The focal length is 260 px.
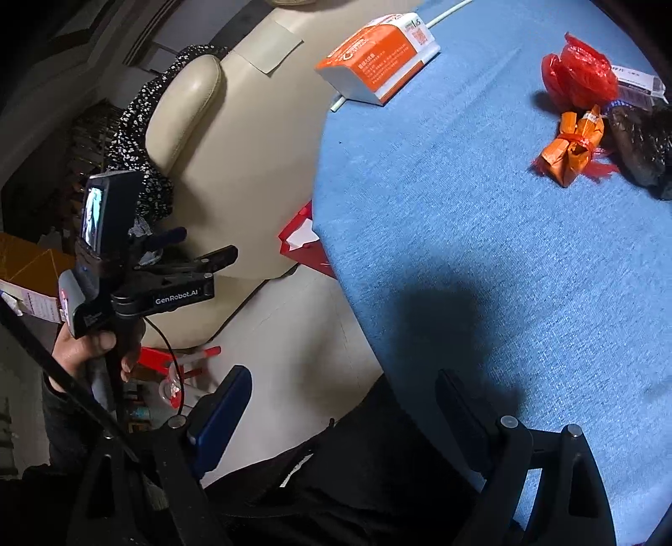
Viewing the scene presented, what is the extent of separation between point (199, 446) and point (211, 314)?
1.457 metres

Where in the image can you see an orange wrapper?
(573, 145)

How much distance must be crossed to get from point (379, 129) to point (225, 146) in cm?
42.8

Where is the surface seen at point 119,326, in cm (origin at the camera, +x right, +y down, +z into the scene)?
(-17.6, 2.5, 14.9)

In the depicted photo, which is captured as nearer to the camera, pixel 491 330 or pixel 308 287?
pixel 491 330

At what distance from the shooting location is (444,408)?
0.096 m

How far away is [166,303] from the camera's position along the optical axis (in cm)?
15.6

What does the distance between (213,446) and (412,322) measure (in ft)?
0.451

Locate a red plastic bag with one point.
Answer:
(581, 71)

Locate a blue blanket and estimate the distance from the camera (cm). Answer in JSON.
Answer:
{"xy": [483, 252], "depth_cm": 14.5}

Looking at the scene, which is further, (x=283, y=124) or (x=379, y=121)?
(x=283, y=124)

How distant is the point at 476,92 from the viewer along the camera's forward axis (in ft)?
0.527

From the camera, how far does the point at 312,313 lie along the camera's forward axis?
1081 millimetres

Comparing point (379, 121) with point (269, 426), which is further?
point (269, 426)

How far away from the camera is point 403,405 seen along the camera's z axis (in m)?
0.156

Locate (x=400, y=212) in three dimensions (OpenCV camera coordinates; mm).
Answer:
(47, -65, 192)

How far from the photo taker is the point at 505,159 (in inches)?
5.56

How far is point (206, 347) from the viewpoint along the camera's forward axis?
1.676 metres

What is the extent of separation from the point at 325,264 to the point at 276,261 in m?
0.239

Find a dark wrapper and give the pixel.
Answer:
[640,143]

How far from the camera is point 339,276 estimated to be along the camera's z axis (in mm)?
216
